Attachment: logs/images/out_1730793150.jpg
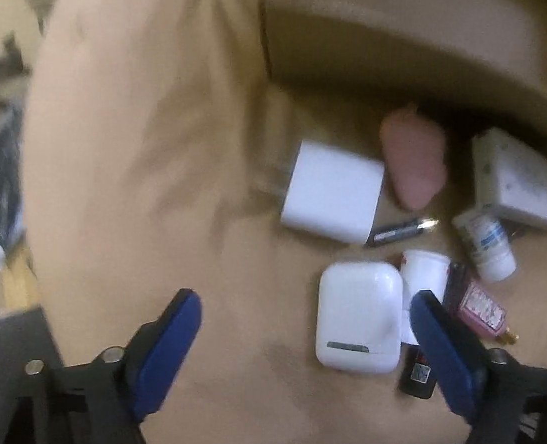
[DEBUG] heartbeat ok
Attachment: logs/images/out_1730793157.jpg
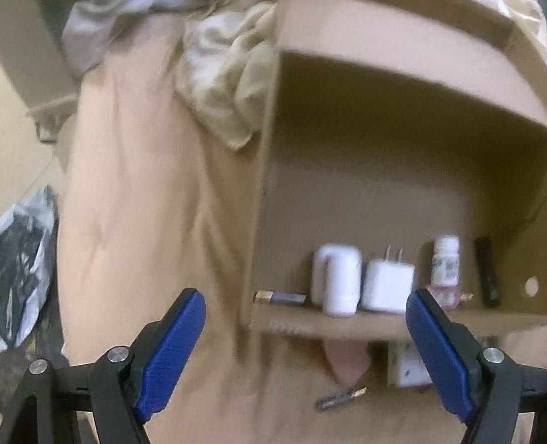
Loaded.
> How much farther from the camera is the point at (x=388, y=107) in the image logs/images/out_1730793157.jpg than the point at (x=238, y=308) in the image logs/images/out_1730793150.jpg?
8.4 centimetres
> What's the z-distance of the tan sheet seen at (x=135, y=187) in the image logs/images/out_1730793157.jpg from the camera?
28.4 centimetres
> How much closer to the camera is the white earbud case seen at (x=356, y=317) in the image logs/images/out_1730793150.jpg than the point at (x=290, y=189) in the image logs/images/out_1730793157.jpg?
14.7 centimetres
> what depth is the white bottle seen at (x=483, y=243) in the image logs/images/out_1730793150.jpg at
14.4 centimetres
